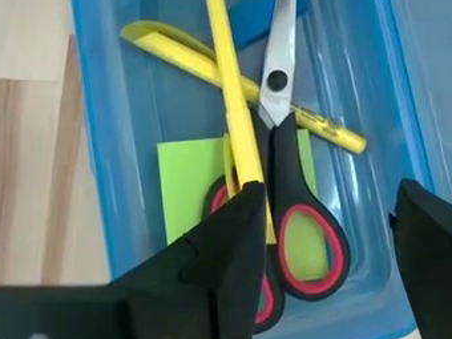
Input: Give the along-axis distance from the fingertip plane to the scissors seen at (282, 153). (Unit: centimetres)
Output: Approx. 9.2cm.
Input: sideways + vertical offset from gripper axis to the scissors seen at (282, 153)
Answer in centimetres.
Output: Left 1.3cm, down 2.8cm.
